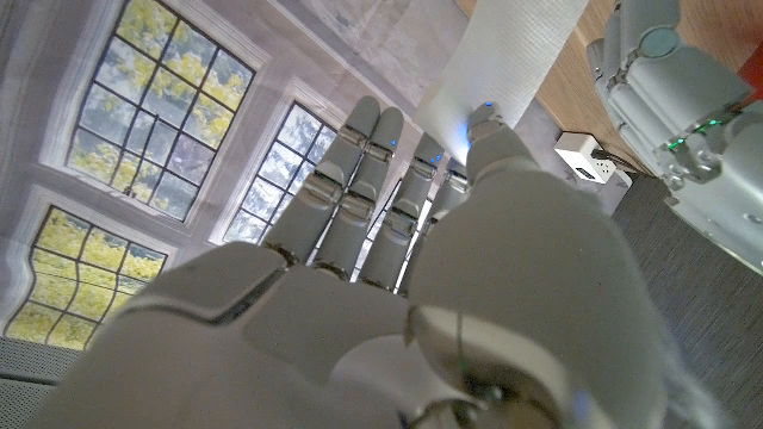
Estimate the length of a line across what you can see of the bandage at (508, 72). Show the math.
Actual size ≈ 4.0 cm
Edges: (458, 44), (538, 89)
Size in the image = √((538 - 458)² + (89 - 44)²) = 92 px
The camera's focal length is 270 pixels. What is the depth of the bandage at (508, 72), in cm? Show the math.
Distance from the camera = focal length × actual size / size in the image = 270 × 4.0 / 92 = 11.7 cm
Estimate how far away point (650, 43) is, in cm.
11.4
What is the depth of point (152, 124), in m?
0.401
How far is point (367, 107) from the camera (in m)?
0.131
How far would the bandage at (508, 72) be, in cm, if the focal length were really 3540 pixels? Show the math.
Distance from the camera = focal length × actual size / size in the image = 3540 × 4.0 / 92 = 153.9 cm
